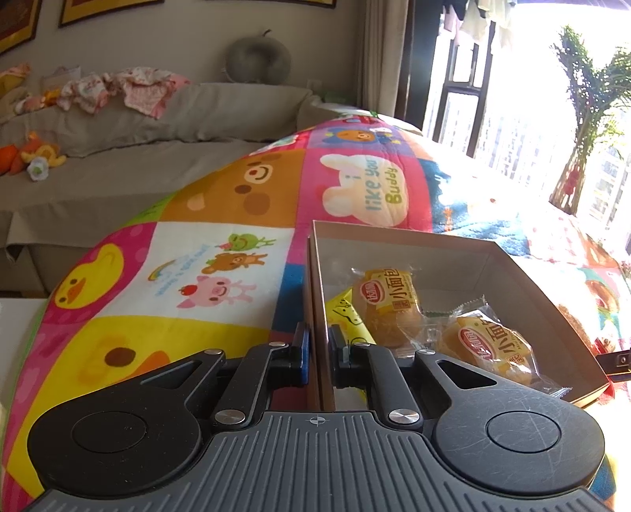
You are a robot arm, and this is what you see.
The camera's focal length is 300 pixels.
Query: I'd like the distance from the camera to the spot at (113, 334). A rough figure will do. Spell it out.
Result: Twenty-one centimetres
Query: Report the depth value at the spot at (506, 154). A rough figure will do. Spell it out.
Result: Two hundred thirty-three centimetres
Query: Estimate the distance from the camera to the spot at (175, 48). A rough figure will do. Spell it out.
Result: One hundred seven centimetres
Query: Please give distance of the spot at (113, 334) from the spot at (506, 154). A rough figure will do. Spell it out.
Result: Three hundred fourteen centimetres
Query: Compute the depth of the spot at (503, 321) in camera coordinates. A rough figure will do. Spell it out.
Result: Twenty-three centimetres
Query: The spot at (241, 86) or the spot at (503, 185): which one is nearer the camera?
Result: The spot at (503, 185)
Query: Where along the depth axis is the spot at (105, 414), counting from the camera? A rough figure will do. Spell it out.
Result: Five centimetres
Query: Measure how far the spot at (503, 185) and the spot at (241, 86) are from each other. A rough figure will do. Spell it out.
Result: One hundred seventeen centimetres
